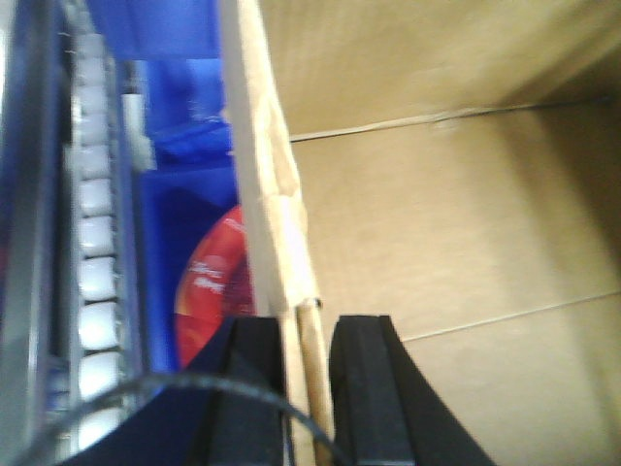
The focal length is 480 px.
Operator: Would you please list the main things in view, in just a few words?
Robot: Cardboard box, black gripper fingers, white rollers, blue surface, shiny red object, dark cable
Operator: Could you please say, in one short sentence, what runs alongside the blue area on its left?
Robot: A row of white rollers runs along the left of the blue area.
Operator: How far is the surface at (375, 172) from me, looking through this camera?
Robot: 13.6 inches
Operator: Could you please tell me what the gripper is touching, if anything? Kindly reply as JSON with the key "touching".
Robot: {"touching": "the edge of a cardboard box"}
Operator: is the camera less than 4.4 inches away from the surface at (285, 50)
Robot: no
Operator: How far into the scene is the roller tracks at (94, 243), counting from the camera?
Robot: 16.6 inches
